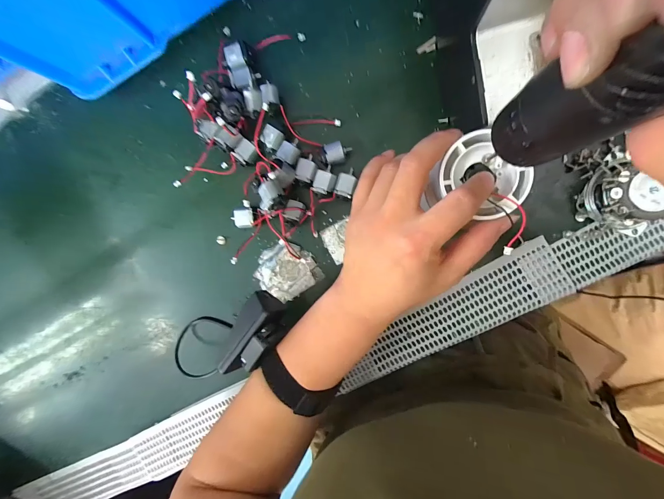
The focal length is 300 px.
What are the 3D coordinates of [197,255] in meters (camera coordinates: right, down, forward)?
(-0.157, 0.007, 0.349)

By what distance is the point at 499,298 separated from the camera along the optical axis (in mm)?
266

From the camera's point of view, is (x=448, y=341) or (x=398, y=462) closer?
(x=398, y=462)

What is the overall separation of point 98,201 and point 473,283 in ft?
1.28

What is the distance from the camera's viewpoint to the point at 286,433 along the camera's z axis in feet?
0.75

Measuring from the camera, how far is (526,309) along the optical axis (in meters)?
0.26

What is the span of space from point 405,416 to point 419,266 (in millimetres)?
107

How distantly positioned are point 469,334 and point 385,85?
234mm

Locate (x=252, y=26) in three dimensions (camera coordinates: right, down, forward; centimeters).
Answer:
(-7.2, -20.3, 27.2)

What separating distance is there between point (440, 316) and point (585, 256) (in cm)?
12.9

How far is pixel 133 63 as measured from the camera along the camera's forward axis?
0.865 feet

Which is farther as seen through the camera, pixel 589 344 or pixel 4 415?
pixel 589 344

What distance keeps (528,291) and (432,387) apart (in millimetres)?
129

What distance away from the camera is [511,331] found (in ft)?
1.09

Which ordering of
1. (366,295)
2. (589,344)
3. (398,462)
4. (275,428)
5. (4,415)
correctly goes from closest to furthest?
1. (398,462)
2. (366,295)
3. (275,428)
4. (4,415)
5. (589,344)

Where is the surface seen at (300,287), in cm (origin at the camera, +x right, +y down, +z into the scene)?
(-3.1, 3.8, 29.2)

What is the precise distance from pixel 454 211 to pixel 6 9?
1.021 feet

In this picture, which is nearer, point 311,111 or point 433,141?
point 433,141

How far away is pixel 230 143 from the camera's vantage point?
26.9cm

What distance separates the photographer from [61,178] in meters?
0.33

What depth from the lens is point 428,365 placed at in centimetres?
30.0

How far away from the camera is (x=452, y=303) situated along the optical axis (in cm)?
27.3

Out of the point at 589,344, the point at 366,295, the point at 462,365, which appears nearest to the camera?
the point at 366,295
